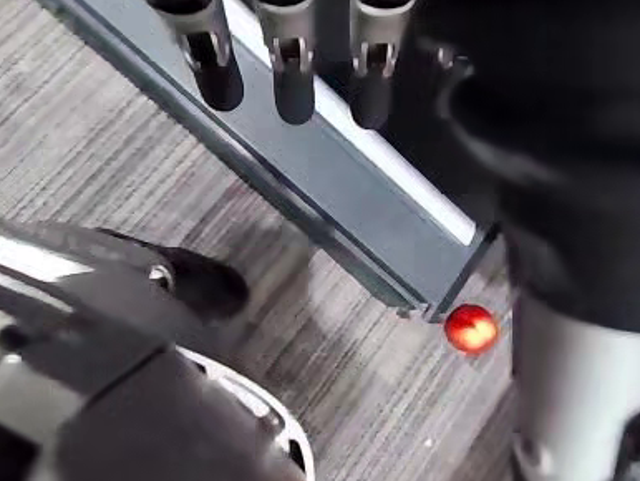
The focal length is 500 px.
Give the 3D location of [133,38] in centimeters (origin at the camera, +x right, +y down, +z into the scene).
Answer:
(-15.6, -17.0, 43.3)

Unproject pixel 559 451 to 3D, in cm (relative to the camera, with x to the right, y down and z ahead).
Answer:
(4.5, 3.9, 9.2)

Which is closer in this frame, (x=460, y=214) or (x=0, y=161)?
(x=460, y=214)

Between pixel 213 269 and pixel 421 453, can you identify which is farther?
pixel 421 453

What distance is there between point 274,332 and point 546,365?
1.709 ft

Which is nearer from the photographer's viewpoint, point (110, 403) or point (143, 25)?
point (110, 403)

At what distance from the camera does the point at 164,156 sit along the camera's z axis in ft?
1.897

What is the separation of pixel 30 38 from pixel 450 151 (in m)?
0.466

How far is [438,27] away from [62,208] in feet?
1.864

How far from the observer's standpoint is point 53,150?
0.557 meters

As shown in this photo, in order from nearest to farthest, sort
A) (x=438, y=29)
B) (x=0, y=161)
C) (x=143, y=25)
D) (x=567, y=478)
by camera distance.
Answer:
1. (x=438, y=29)
2. (x=567, y=478)
3. (x=143, y=25)
4. (x=0, y=161)

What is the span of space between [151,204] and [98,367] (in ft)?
1.450

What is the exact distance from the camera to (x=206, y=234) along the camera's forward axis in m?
0.582

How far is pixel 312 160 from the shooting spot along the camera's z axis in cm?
46.3

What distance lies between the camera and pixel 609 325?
0.074 meters

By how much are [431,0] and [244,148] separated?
400 millimetres

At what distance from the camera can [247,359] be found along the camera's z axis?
0.583 metres

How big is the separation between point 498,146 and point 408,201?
0.423m

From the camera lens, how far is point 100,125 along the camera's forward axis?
1.864 feet

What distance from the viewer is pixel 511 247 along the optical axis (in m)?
0.079

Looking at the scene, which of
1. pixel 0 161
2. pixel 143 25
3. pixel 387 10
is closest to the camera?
pixel 387 10

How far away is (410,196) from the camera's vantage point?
0.483 m

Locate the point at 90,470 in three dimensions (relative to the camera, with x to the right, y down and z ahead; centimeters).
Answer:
(-5.3, 5.4, 12.2)
